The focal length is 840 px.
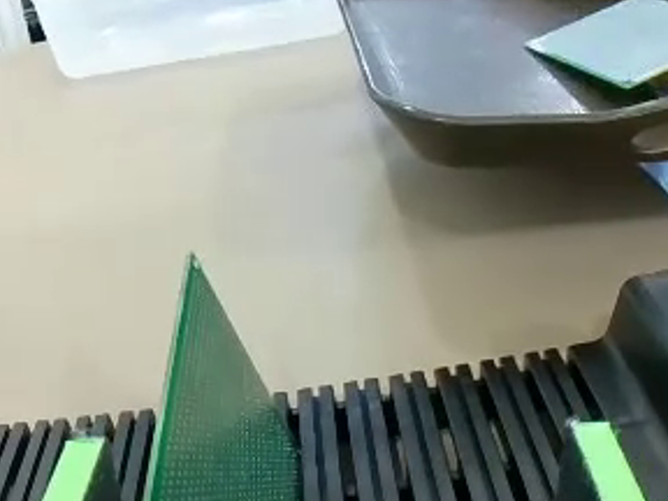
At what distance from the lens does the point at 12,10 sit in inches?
84.79

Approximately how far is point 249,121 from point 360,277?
253 millimetres

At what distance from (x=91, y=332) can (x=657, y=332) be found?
0.769 ft

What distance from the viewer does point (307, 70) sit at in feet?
2.240

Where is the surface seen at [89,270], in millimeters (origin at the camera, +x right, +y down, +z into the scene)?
(-124, 11, 413)

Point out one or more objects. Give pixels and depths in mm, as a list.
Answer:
- rack [462,492]: 238 mm

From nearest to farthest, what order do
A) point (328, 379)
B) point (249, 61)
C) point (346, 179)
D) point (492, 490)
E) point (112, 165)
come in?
point (492, 490), point (328, 379), point (346, 179), point (112, 165), point (249, 61)

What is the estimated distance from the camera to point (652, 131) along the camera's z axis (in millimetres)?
318

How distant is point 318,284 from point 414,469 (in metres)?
0.138

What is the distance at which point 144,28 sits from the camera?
2.478 ft

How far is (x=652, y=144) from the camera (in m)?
0.329

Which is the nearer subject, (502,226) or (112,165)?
(502,226)

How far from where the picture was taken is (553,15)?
53.8cm

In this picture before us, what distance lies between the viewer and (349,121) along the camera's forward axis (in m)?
0.559

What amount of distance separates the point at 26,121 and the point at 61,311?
1.183 feet

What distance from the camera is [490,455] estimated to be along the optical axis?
0.243 m

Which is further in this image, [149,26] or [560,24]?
[149,26]

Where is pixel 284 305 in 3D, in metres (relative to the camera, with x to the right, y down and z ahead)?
(-0.021, 0.023, 0.356)
